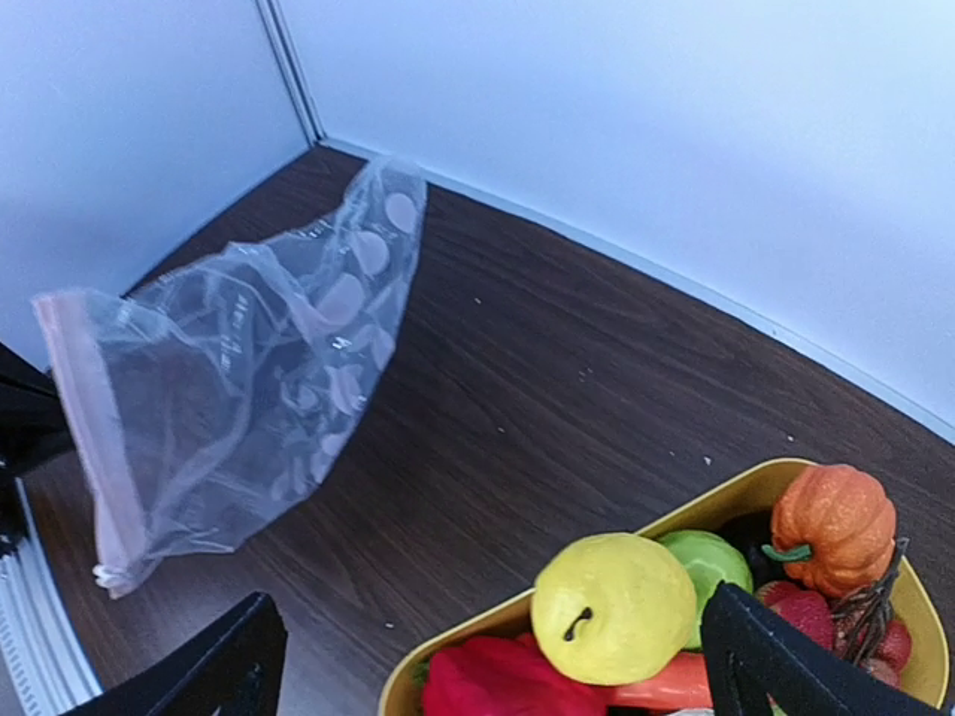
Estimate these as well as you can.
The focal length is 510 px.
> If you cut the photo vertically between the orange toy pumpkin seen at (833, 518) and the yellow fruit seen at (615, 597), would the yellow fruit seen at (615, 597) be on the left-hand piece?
Yes.
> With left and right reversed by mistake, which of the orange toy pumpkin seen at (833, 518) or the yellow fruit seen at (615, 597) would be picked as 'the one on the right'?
The yellow fruit.
